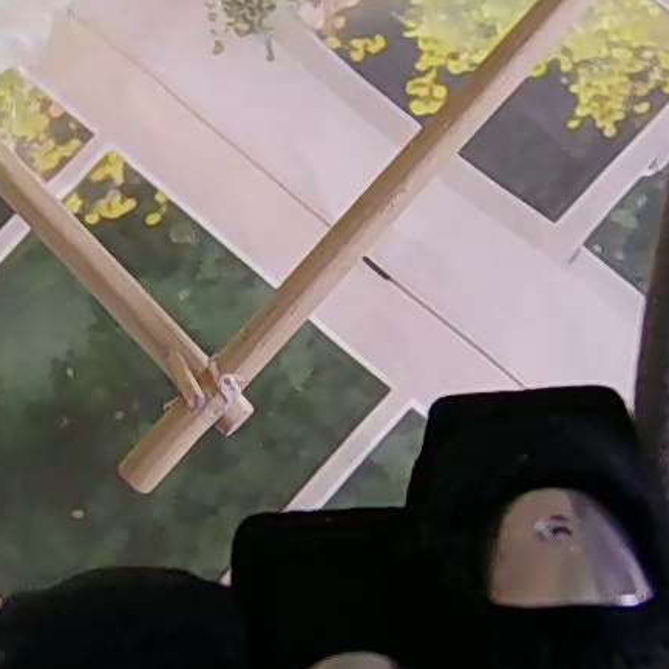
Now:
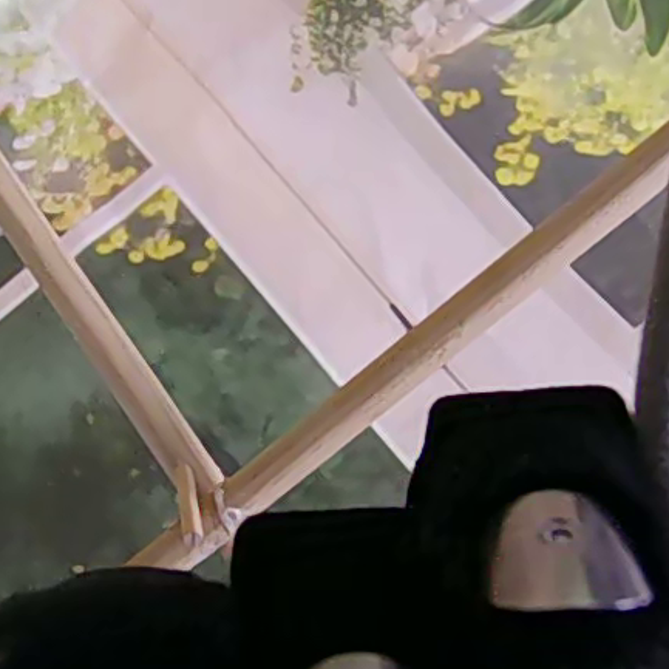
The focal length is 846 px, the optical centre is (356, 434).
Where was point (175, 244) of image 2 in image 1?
[127, 202]
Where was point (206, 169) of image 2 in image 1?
[145, 131]
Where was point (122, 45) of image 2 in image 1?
[50, 32]
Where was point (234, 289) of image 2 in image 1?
[187, 234]
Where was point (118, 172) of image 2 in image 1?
[63, 145]
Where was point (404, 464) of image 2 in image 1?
[367, 369]
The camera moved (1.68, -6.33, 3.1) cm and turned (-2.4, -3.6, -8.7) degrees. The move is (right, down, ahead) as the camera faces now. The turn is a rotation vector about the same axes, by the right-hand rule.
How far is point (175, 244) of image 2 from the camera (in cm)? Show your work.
In image 1: (127, 202)
Lens distortion: small
Without the rotation = (127, 202) rotated by (2.4, 3.6, 8.7) degrees = (220, 139)
Shift in y = 139 − 244 = -105 px
Pixels from centre = 139 − 434 = -295 px
Depth = (focal length × move down − pixels from centre × move ahead) / shift = (846 × (-6.33) − (-295) × 3.1) / (-105) = (-5355.18 − (-914.5)) / (-105) = -4440.68 / (-105) = 42.3 cm
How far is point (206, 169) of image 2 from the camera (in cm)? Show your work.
In image 1: (145, 131)
Lens distortion: small
Without the rotation = (145, 131) rotated by (2.4, 3.6, 8.7) degrees = (248, 70)
Shift in y = 70 − 169 = -99 px
Pixels from centre = 70 − 434 = -364 px
Depth = (focal length × move down − pixels from centre × move ahead) / shift = (846 × (-6.33) − (-364) × 3.1) / (-99) = (-5355.18 − (-1128.4)) / (-99) = -4226.78 / (-99) = 42.7 cm
